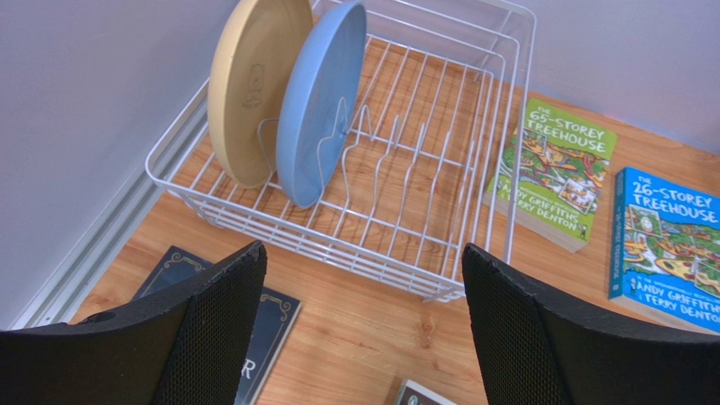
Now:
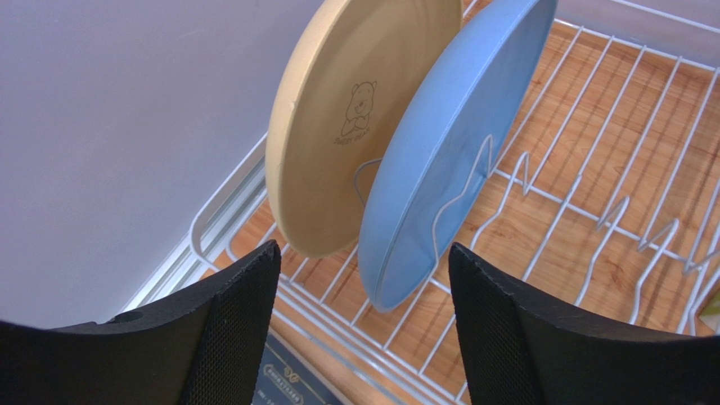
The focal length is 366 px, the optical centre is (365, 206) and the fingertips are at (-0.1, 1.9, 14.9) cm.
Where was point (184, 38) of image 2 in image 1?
[99, 36]
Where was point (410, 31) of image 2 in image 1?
[282, 35]
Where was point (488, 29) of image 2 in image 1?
[333, 20]
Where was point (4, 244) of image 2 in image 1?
out of view
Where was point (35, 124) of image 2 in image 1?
out of view
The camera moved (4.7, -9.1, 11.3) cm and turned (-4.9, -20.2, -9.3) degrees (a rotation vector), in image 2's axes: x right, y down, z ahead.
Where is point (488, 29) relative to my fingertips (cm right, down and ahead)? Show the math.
In image 1: (333, 20)
Lens distortion: small
Without the rotation = (333, 20) rotated by (4.9, 20.2, 9.3) degrees = (503, -24)
Parallax in y = -24 - 29 = -53 px
Pixels from centre = -24 - 206 = -230 px
Depth = (focal length * move down - pixels from centre * move ahead) / parallax = (366 * (-9.1) - (-230) * 11.3) / (-53) = (-3330.6 - (-2599)) / (-53) = -731.6 / (-53) = 13.8 cm
Right of the camera = (x - centre x) * depth / focal length = (488 - 365) * 13.8 / 366 = 4.6 cm
Down from the camera = (y - centre y) * depth / focal length = (29 - 206) * 13.8 / 366 = -6.7 cm
From the fingertips = (right, down, depth) - fingertips = (4.6, -6.7, 13.8) - (-0.1, 1.9, 14.9) = (4.7, -8.6, -1.1) cm
Between the fingers? no
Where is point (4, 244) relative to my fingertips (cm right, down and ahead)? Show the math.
In image 1: out of view, so can't triangulate
Depth: about 24.6 cm
Right of the camera: about -24.5 cm
Down from the camera: about 2.6 cm
From the fingertips = (right, down, depth) - fingertips = (-24.5, 2.6, 24.6) - (-0.1, 1.9, 14.9) = (-24.4, 0.7, 9.7) cm
Between the fingers? no
